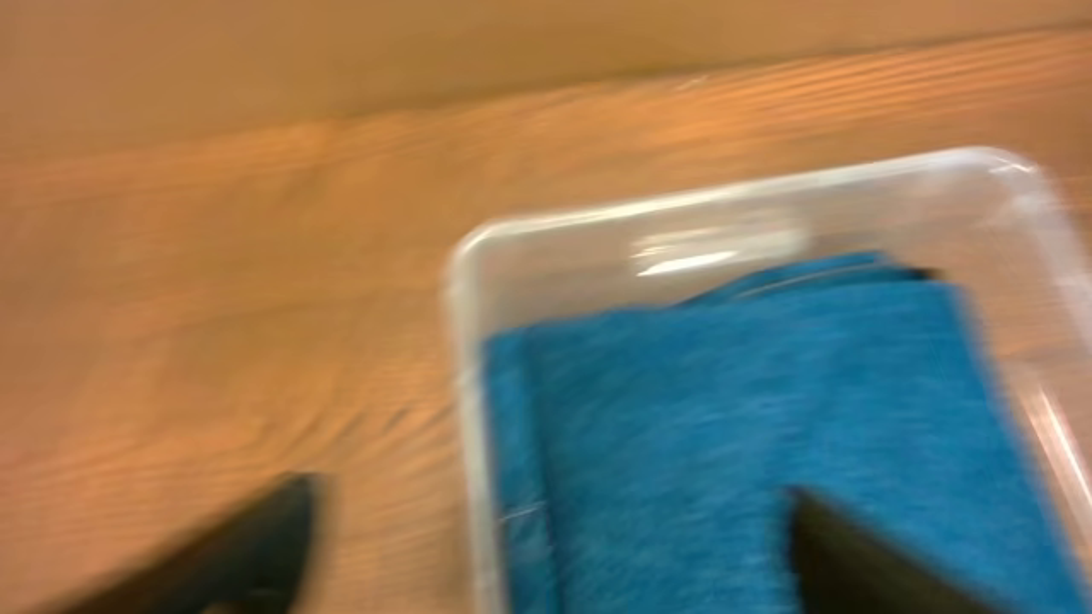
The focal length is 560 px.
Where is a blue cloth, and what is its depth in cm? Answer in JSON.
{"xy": [806, 381], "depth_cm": 28.8}
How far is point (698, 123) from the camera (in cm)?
43.7
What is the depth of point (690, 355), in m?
0.31
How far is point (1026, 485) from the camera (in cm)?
26.2
